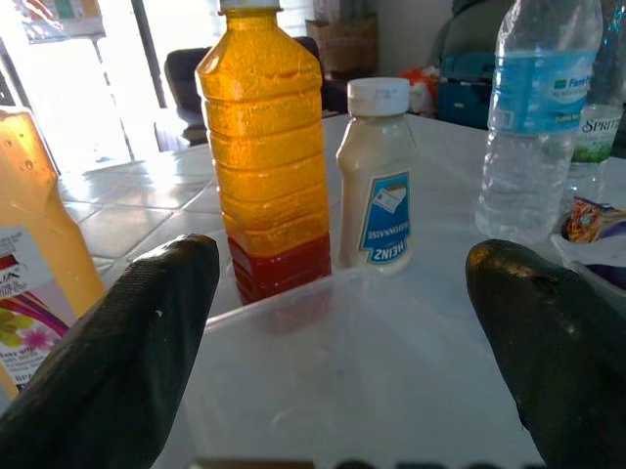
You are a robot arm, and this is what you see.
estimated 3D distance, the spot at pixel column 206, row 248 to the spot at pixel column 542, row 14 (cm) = 29.0
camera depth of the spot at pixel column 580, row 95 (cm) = 27.3
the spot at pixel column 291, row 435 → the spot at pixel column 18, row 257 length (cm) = 14.2
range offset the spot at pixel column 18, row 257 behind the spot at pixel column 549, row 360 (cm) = 8.7
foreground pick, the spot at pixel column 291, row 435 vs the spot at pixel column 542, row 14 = spot at pixel column 291, row 435
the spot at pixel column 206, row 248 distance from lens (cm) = 9.2
